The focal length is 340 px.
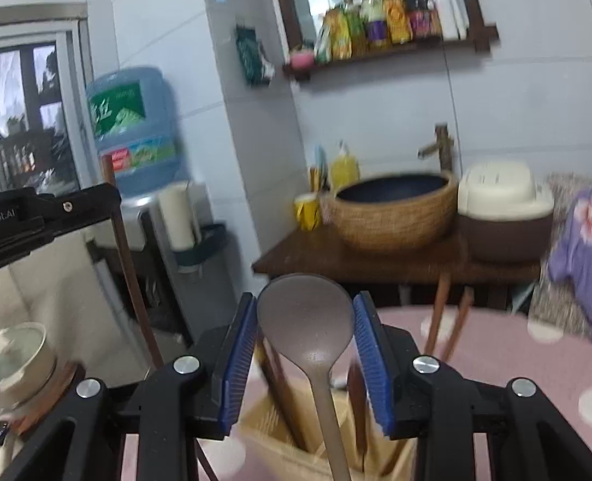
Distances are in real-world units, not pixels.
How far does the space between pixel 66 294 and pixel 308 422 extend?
1.00 metres

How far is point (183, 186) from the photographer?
2.874 feet

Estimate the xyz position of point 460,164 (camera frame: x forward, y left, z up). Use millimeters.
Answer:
(1040, -567, 255)

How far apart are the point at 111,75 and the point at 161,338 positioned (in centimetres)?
85.2

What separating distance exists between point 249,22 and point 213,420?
121.7cm

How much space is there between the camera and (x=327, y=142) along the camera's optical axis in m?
1.24

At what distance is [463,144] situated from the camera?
3.298 feet

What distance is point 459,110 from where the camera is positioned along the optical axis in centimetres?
96.6

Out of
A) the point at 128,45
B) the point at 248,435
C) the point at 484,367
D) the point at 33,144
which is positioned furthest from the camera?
the point at 128,45

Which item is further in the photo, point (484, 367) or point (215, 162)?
point (215, 162)

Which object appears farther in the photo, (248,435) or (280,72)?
(280,72)

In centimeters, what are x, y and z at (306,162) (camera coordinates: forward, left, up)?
(131.3, -4.2, 31.2)

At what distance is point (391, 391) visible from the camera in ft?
0.24

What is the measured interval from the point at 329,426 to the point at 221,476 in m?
0.36

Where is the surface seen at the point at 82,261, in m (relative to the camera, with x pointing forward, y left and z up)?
(0.992, 0.737, -0.085)

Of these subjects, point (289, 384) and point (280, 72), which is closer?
point (289, 384)

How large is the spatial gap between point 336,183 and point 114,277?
0.87 m

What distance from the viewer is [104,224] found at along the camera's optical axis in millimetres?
937

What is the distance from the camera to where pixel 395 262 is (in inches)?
32.30

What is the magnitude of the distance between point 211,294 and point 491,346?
2.894 ft

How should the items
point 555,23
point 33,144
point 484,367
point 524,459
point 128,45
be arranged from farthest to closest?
point 128,45, point 33,144, point 555,23, point 484,367, point 524,459

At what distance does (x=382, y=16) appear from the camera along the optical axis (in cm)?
87.7

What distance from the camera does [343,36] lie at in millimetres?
960
